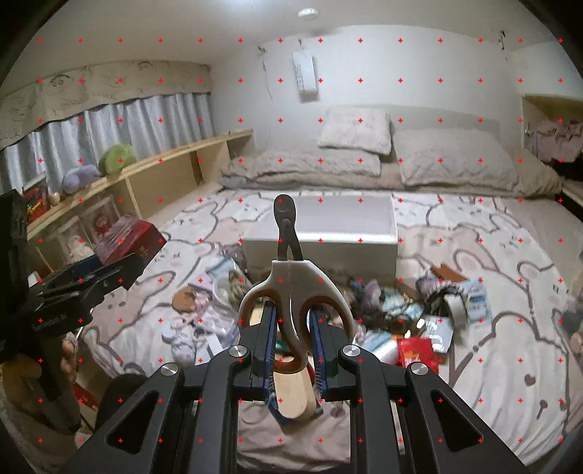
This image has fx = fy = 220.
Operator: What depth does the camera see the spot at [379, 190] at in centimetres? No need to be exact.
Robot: About 93 cm
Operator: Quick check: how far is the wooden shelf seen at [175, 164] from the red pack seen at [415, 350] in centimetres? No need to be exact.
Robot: About 138 cm
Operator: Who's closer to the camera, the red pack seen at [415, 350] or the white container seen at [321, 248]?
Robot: The red pack
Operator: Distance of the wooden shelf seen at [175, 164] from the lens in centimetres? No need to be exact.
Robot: About 112 cm
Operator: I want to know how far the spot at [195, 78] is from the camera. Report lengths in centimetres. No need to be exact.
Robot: About 111 cm
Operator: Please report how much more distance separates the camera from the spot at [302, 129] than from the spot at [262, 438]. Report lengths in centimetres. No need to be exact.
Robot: About 110 cm
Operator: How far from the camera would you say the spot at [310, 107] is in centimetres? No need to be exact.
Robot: About 121 cm
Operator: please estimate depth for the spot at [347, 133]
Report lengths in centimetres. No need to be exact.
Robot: About 102 cm
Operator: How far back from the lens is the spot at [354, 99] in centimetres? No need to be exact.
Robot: About 110 cm
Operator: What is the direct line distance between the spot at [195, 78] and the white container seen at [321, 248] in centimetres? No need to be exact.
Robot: About 158 cm
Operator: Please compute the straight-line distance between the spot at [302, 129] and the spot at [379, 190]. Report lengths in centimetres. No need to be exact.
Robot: About 73 cm
